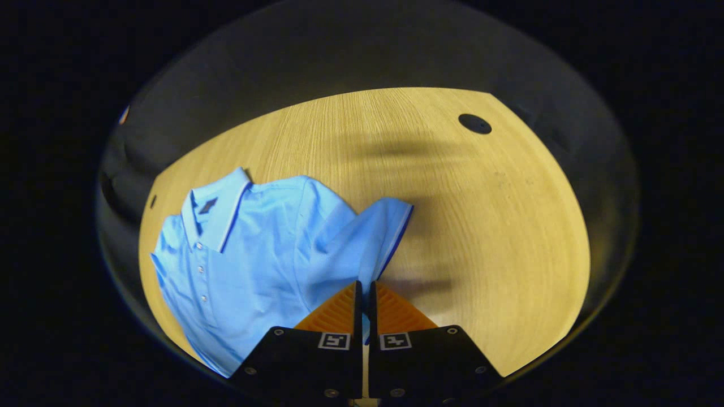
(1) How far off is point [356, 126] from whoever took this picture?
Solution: about 221 millimetres
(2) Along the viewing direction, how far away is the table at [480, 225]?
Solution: about 142 millimetres
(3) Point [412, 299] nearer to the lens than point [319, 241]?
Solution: yes
